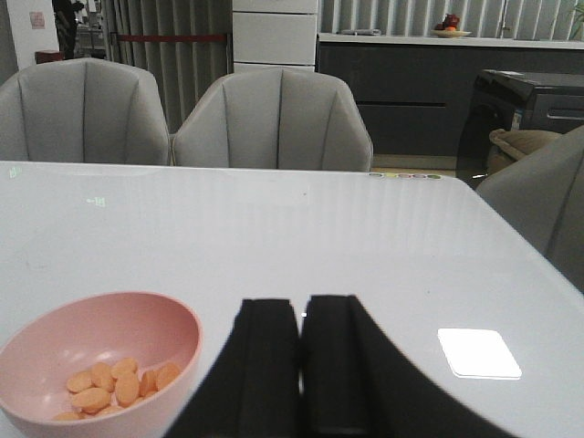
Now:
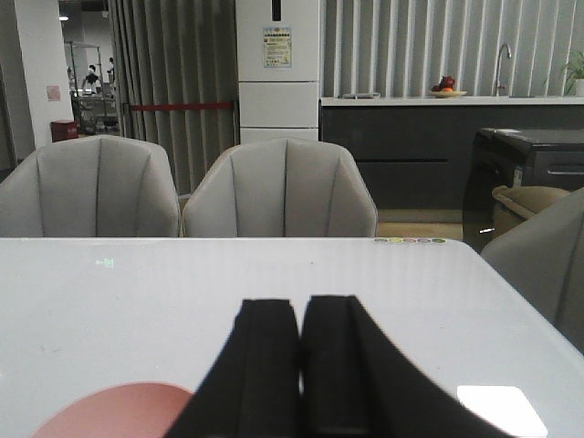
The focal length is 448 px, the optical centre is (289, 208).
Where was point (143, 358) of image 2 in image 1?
[132, 276]
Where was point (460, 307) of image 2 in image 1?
[452, 237]
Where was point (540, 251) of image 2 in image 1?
[536, 187]
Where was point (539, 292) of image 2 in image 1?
[531, 228]
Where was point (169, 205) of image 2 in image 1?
[159, 134]
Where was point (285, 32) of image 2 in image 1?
out of view
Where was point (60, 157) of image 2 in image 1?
[44, 79]
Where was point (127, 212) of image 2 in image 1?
[115, 140]
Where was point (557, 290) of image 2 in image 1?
[548, 227]
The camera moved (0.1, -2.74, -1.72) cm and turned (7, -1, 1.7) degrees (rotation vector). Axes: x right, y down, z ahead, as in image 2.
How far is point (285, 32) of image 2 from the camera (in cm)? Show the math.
Same point in image 1: out of view, so can't triangulate
Depth ≈ 308.4 cm
